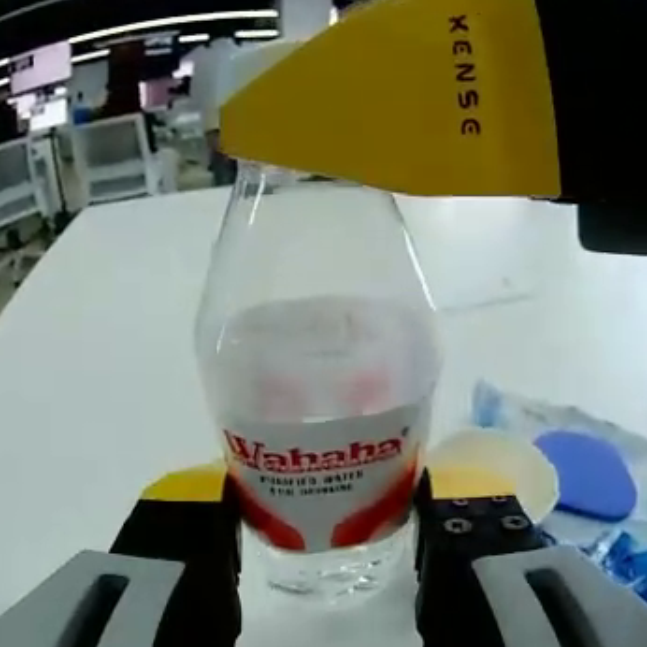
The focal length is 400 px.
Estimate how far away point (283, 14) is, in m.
4.234
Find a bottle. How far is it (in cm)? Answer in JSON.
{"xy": [316, 341], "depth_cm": 7.0}
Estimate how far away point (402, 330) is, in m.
0.072
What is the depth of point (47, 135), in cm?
239.9
